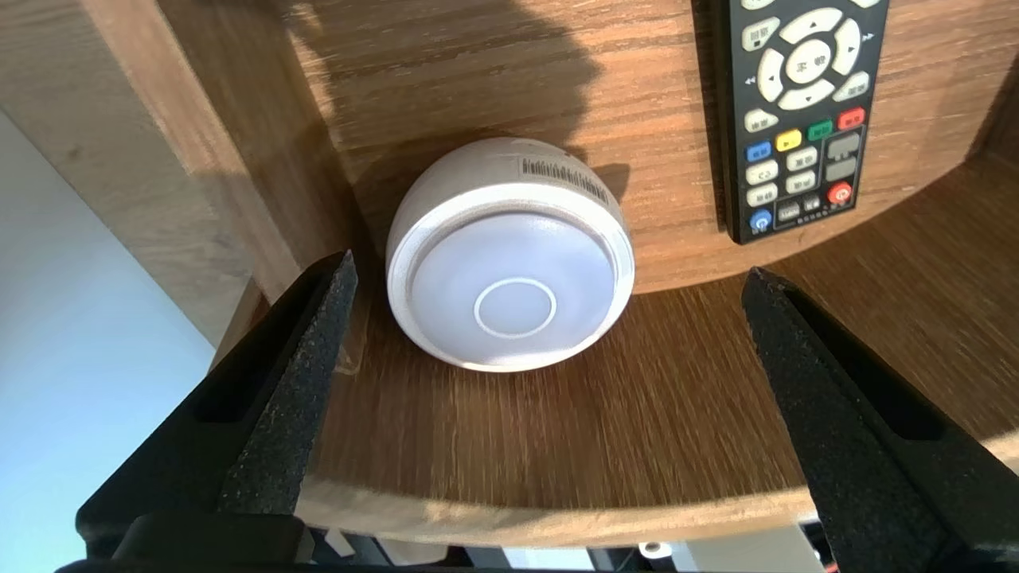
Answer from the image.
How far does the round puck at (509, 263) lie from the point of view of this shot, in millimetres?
153 millimetres
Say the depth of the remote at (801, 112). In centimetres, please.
17.3 centimetres
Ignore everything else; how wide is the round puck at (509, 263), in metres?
0.076 metres
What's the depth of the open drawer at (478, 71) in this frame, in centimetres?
17.4 centimetres
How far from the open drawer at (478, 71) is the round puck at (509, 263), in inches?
2.8 inches
